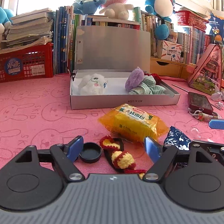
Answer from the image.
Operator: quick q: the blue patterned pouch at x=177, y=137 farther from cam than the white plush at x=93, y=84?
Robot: No
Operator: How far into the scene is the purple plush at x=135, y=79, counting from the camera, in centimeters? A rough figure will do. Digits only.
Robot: 34
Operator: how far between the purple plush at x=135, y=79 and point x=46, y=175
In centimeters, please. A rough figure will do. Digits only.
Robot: 32
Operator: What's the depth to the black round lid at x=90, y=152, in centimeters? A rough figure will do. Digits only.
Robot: 18
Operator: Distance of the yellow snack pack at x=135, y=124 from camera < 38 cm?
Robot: Yes
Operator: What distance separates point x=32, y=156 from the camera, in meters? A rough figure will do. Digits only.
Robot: 0.07
